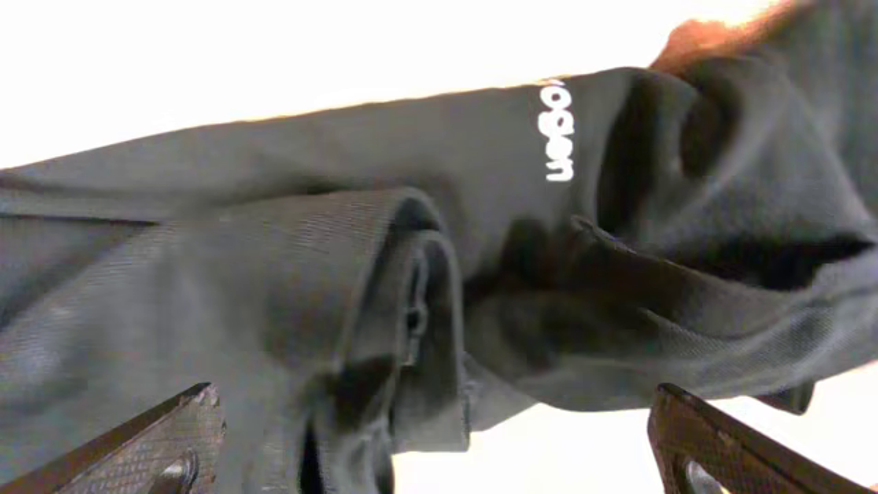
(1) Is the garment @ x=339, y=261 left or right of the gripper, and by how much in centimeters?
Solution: 3.0 centimetres left
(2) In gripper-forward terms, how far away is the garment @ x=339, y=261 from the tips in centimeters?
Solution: 5.0 centimetres
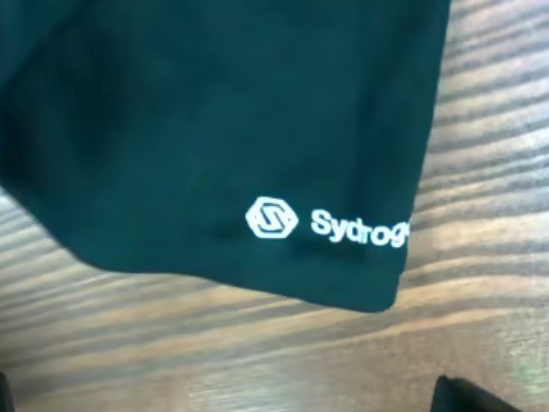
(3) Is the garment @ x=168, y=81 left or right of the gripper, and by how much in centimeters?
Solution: 2.5 centimetres left
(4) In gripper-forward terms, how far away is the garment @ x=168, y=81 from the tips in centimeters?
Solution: 11.9 centimetres
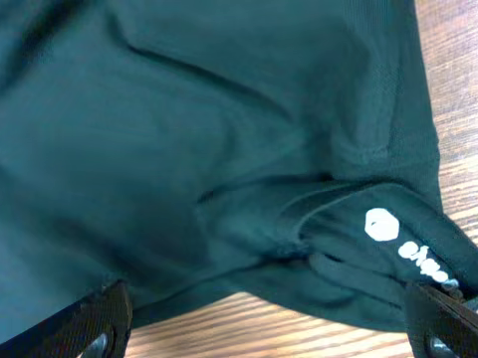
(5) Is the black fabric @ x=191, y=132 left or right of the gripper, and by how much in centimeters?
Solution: 5.5 centimetres left
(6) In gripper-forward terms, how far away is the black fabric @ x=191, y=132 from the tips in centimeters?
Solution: 13.5 centimetres
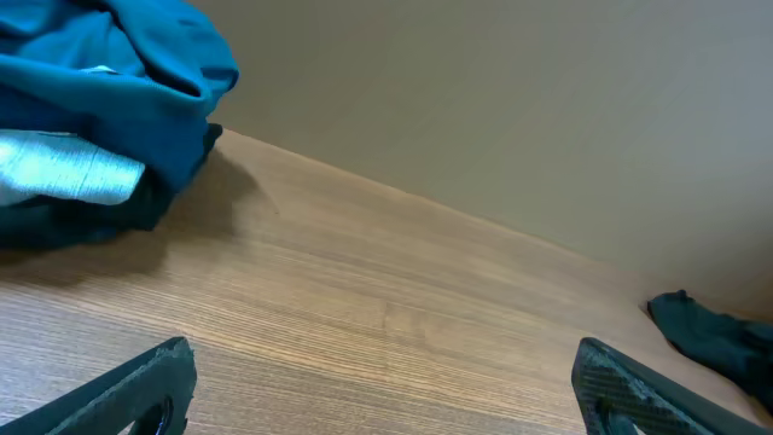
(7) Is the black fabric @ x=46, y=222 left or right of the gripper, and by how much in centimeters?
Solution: 22.1 centimetres left
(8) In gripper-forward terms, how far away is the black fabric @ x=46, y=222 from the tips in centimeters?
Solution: 15.4 centimetres
